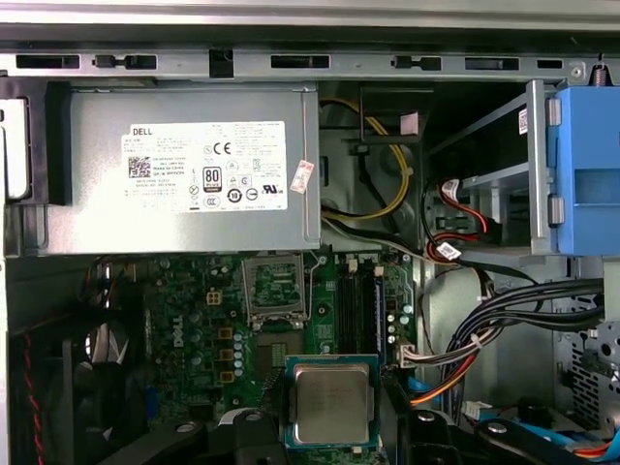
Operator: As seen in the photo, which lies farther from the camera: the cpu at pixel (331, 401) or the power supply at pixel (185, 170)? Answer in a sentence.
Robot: I'd go with the power supply.
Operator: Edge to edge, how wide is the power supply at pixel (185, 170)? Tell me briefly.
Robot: About 0.079 m, judging by the image.
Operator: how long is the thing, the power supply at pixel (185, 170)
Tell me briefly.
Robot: 0.117 m.
